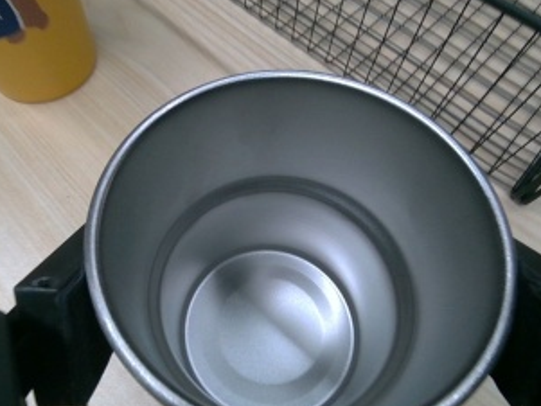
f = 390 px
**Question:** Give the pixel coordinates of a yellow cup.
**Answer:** (17,42)

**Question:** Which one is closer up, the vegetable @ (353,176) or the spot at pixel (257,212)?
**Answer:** Not in this picture.

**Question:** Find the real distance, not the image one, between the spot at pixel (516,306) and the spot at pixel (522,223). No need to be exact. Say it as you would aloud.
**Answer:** Fourteen centimetres.

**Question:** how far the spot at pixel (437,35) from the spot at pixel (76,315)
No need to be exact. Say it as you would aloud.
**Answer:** Twenty-five centimetres.

